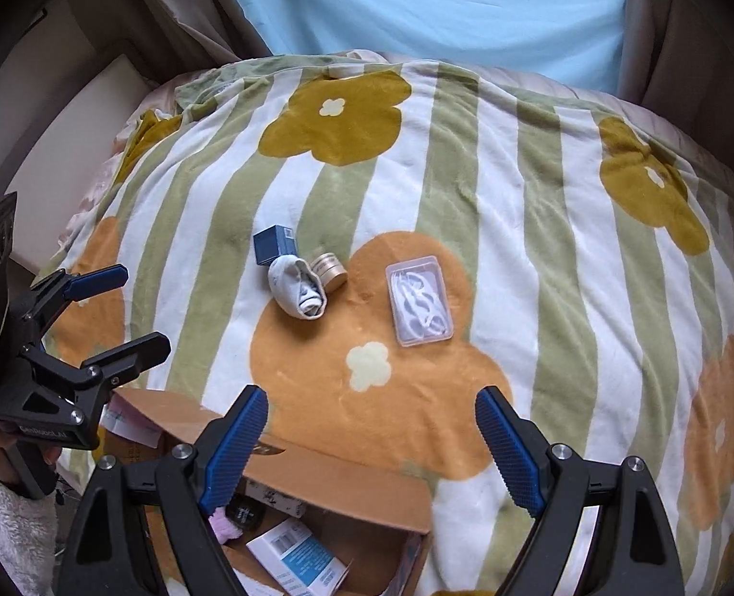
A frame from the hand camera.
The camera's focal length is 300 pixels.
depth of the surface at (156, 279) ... 34.4 centimetres
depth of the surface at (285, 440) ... 25.3 centimetres
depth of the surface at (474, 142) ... 35.6 centimetres
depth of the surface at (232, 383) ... 29.1 centimetres
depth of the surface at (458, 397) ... 24.3 centimetres
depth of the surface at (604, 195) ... 28.5 centimetres
